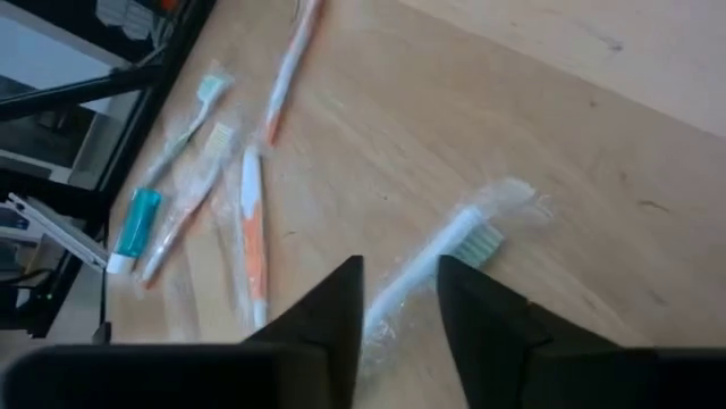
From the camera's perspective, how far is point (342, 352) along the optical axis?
2.61 inches

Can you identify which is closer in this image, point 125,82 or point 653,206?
point 653,206

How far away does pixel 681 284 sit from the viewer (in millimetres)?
75

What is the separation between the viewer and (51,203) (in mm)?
492

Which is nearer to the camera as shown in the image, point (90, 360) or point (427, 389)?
point (90, 360)

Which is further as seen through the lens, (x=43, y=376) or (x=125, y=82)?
(x=125, y=82)

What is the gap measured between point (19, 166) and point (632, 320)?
65.2 cm

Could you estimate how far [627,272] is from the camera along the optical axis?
0.082 m

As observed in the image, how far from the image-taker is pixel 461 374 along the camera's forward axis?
8.9 centimetres

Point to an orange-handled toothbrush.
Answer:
(255, 243)

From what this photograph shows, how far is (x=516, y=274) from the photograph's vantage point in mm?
99

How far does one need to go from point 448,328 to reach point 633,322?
0.040 meters

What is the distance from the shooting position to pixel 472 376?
0.081 m

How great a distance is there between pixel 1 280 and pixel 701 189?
808 millimetres

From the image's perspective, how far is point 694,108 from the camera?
0.264 feet

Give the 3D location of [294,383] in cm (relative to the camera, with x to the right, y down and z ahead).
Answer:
(-0.8, 1.9, 3.9)

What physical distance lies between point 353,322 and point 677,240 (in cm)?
7.1

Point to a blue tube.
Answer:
(140, 222)

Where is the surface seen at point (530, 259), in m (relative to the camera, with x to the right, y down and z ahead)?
(0.044, 0.014, 0.097)

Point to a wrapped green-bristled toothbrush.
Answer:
[482,238]
